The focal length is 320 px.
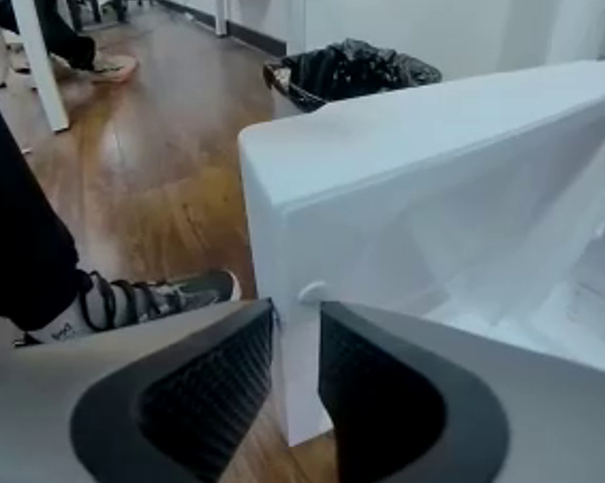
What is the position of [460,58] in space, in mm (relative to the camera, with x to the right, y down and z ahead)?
(251, -271, 412)

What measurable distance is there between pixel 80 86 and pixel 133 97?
31.6 centimetres

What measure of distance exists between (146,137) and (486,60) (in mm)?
810

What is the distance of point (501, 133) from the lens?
4.06 inches

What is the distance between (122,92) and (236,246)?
33.74 inches

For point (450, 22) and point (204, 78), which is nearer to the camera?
point (450, 22)

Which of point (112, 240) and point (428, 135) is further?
point (112, 240)

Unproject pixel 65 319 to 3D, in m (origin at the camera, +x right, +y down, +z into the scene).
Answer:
(-0.256, 0.099, 0.319)

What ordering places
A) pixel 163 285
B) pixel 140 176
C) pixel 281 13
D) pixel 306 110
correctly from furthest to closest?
pixel 281 13
pixel 140 176
pixel 163 285
pixel 306 110

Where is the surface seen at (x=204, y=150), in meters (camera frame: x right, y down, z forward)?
(-0.246, -0.217, 0.754)

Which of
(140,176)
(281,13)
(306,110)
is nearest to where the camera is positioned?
(306,110)

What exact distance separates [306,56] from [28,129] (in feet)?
3.075

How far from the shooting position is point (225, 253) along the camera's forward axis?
552 mm

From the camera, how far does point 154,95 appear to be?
38.28 inches

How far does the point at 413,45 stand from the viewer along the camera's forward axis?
0.470 meters

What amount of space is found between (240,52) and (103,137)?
0.867 m

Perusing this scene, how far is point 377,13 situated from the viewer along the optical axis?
0.495 m

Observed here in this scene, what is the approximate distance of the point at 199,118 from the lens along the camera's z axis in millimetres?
864

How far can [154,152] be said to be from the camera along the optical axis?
739mm

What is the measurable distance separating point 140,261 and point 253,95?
2.306 ft

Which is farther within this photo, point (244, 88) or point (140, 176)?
point (244, 88)

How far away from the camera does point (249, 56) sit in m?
1.288

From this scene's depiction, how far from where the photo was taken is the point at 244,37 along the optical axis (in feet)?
4.839
